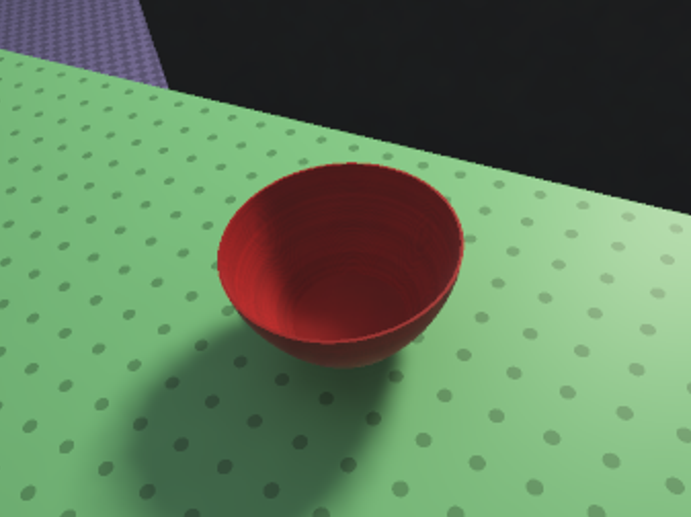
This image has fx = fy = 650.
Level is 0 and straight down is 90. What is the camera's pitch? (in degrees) 47 degrees.
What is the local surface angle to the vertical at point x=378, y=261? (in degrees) 33 degrees.
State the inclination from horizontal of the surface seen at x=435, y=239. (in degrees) 69 degrees.
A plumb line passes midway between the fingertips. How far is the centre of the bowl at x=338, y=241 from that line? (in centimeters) 24.3 centimeters.
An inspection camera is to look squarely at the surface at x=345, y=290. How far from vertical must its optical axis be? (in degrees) 0 degrees.
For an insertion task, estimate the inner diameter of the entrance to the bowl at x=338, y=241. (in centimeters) 15.2 centimeters.
